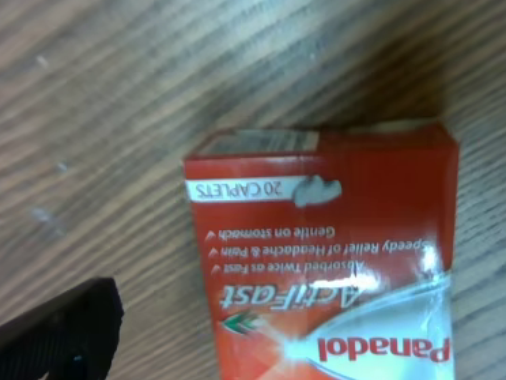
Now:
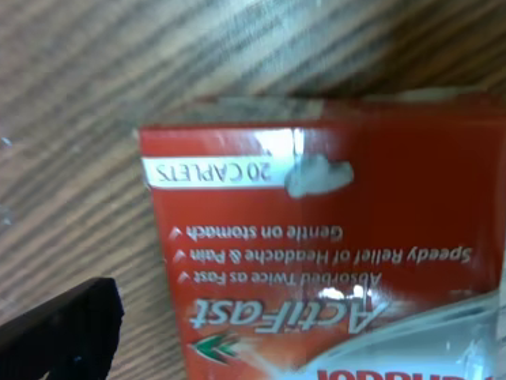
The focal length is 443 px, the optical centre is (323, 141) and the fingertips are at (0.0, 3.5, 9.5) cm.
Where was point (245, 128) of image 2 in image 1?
[262, 157]
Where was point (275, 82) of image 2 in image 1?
[280, 117]
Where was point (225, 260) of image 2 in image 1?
[247, 255]
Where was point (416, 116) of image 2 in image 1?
[386, 146]
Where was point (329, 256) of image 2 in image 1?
[325, 249]
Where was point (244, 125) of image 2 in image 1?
[261, 155]
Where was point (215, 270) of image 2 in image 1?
[240, 262]
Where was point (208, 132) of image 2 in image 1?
[235, 161]
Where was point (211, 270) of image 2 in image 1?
[237, 262]
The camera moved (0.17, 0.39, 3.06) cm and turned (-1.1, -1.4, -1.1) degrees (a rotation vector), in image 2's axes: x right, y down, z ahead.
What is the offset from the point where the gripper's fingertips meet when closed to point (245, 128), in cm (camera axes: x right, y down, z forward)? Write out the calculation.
Match in image 1: (262, 157)
Lens distortion: small
With the camera's turn undone = (262, 157) rotated by (1.1, 1.4, 1.1) degrees = (273, 147)
Disparity in x = 273 - 245 = 28 px
Pixels from centre = 273 - 323 = -50 px
Depth = (focal length × move right - pixels from centre × move ahead) / disparity = (443 × 0.17 - (-50) × 3.06) / 28 = (75.31 - (-153)) / 28 = 228.31 / 28 = 8.2 cm
Right of the camera = (x - centre x) × depth / focal length = (245 - 323) × 8.2 / 443 = -1.4 cm
Down from the camera = (y - centre y) × depth / focal length = (128 - 141) × 8.2 / 443 = -0.2 cm
Offset = (right, down, depth) - fingertips = (-1.4, -0.2, 8.2) - (0.0, 3.5, 9.5) = (-1.4, -3.7, -1.3) cm
Would closing now pinch that exact spot? no
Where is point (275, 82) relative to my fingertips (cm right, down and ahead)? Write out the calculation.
Match in image 1: (280, 117)
Lens distortion: small
With the camera's turn undone = (280, 117) rotated by (1.1, 1.4, 1.1) degrees = (291, 108)
Disparity in y = 108 - 82 = 26 px
Pixels from centre = 108 - 141 = -33 px
Depth = (focal length × move down - pixels from centre × move ahead) / disparity = (443 × 0.39 - (-33) × 3.06) / 26 = (172.77 - (-100.98)) / 26 = 273.75 / 26 = 10.5 cm
Right of the camera = (x - centre x) × depth / focal length = (275 - 323) × 10.5 / 443 = -1.1 cm
Down from the camera = (y - centre y) × depth / focal length = (82 - 141) × 10.5 / 443 = -1.4 cm
Offset = (right, down, depth) - fingertips = (-1.1, -1.4, 10.5) - (0.0, 3.5, 9.5) = (-1.1, -4.9, 1.0) cm
Would closing now pinch that exact spot? no
